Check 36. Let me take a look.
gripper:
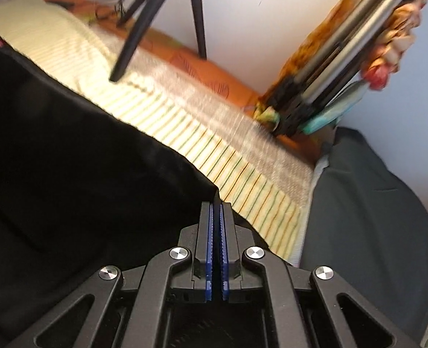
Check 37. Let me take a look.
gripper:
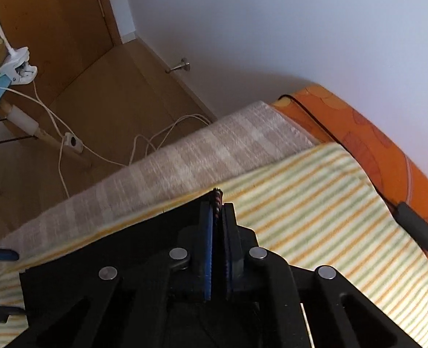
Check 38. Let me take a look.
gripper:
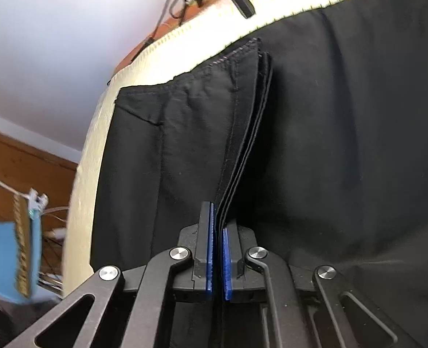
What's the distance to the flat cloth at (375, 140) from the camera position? 9.6 cm.
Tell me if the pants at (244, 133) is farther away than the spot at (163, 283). Yes.
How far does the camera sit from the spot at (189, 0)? 29.4 cm.
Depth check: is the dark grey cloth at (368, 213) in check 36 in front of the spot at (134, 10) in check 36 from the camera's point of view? Yes.
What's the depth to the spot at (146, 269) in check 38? 7.2 cm.
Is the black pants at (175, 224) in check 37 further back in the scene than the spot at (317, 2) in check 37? No.
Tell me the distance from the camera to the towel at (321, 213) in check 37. 14.0 cm.
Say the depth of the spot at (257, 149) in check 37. 17.9 cm.
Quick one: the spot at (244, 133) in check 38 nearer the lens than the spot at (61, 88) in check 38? Yes.
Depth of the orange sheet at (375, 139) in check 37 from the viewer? 17.5 cm.
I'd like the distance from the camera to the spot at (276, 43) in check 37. 26.7 cm.
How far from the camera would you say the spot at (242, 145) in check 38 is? 12.3 cm.
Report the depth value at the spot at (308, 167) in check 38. 12.0 cm.
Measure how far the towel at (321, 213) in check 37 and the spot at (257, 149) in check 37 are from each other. 7.2 cm.
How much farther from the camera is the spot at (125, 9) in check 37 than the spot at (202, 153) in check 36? 71.5 cm.
